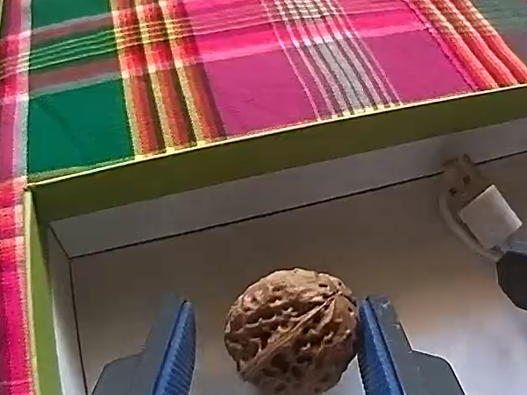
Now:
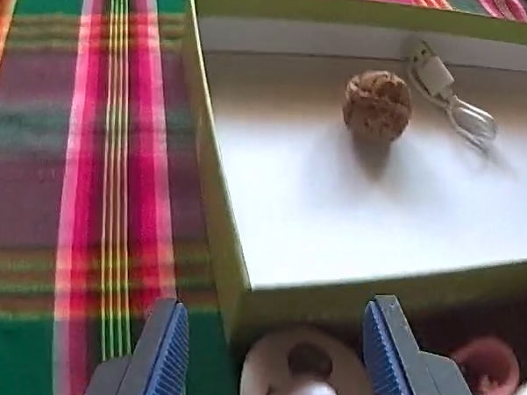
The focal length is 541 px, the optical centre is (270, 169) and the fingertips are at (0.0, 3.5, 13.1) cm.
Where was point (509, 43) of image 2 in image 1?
out of view
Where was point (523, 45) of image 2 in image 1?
out of view
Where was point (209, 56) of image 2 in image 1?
[79, 268]
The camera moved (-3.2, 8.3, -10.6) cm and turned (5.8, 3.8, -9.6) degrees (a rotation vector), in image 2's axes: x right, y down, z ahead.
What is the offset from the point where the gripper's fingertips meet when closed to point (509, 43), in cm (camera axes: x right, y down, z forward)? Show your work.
Same point in image 1: out of view, so can't triangulate
Depth by eye ≈ 27.7 cm
Right of the camera ≈ 13.4 cm
Down from the camera ≈ -7.1 cm
Offset = (right, down, depth) − fingertips = (13.4, -7.1, 27.7) − (0.0, 3.5, 13.1) = (13.4, -10.6, 14.6) cm
If I closed now, would that point be between the fingertips? no
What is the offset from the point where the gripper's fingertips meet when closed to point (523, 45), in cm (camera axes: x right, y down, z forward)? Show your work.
Same point in image 1: out of view, so can't triangulate
Depth by eye ≈ 28.0 cm
Right of the camera ≈ 14.5 cm
Down from the camera ≈ -7.1 cm
Offset = (right, down, depth) − fingertips = (14.5, -7.1, 28.0) − (0.0, 3.5, 13.1) = (14.5, -10.6, 14.9) cm
If I closed now, would that point be between the fingertips? no
